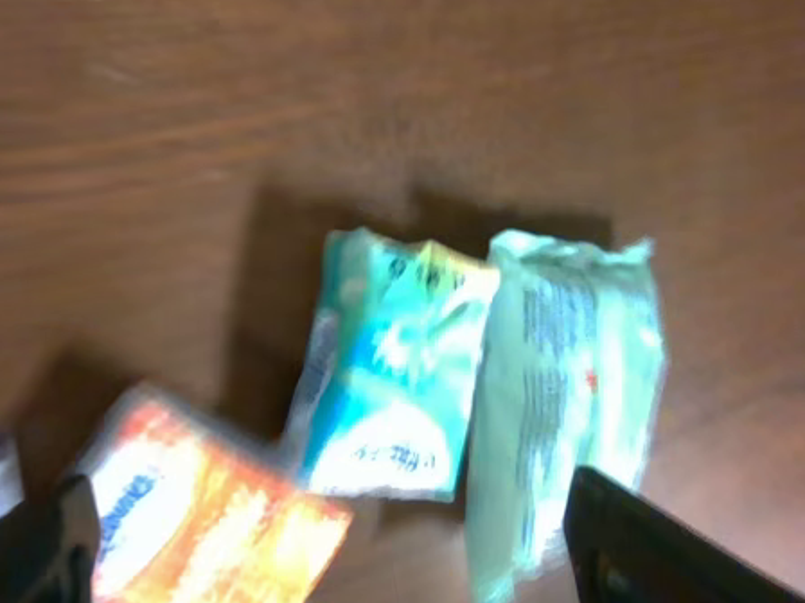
left/right shift for the green packet at pixel (575, 349) (inches): right 2.9
forward reach from the jaw tips to the green packet at pixel (575, 349) (inches): 3.2
